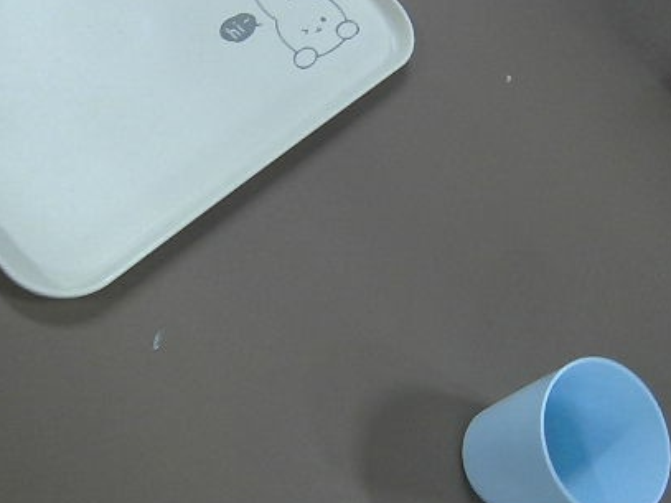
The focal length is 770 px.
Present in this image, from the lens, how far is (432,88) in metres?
0.519

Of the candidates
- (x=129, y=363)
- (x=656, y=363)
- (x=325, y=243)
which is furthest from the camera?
(x=656, y=363)

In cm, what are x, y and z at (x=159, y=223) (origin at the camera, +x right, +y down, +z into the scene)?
(-9.3, -1.5, 39.9)

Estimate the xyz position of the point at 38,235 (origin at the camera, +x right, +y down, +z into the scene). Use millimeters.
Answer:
(-146, -8, 370)

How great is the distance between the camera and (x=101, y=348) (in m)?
0.364

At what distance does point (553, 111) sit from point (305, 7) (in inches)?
7.56

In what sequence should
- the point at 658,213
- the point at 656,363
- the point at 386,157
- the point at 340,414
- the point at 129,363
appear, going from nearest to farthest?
the point at 129,363, the point at 340,414, the point at 386,157, the point at 656,363, the point at 658,213

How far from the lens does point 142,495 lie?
1.141ft

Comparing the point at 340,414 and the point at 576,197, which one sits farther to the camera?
the point at 576,197

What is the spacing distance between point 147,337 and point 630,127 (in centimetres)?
39.9

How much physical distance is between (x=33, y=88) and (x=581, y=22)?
41.4cm

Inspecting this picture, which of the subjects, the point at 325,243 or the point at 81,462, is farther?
the point at 325,243

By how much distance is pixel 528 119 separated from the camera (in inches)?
21.49

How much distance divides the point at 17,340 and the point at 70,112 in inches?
4.97

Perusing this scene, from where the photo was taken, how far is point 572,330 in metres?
0.494

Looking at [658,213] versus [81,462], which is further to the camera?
[658,213]

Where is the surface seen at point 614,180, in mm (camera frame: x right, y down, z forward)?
(196, -50, 560)

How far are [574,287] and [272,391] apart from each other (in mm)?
224

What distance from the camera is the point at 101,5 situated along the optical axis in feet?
1.421

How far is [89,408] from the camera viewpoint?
35.2 centimetres

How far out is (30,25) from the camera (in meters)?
0.410

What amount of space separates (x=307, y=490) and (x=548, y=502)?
0.116 metres

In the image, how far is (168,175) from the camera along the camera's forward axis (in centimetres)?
41.3
